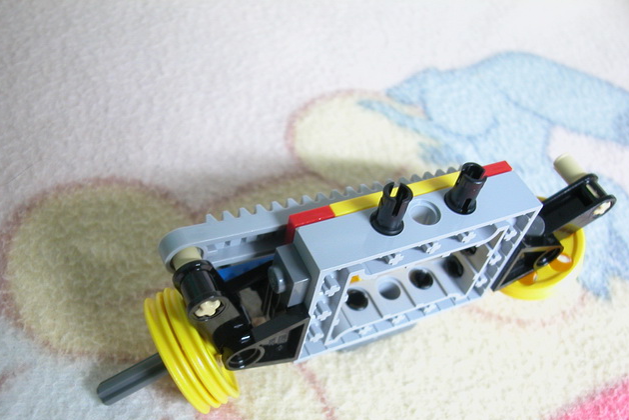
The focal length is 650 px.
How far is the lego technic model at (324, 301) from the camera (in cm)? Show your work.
Endpoints: (99, 385), (611, 208)
Real span ≈ 11.0 cm
Apparent span = √((611 - 99)² + (385 - 208)²) = 542 px
Distance = focal length · real span / apparent span = 650 · 11.0 / 542 = 13.2 cm
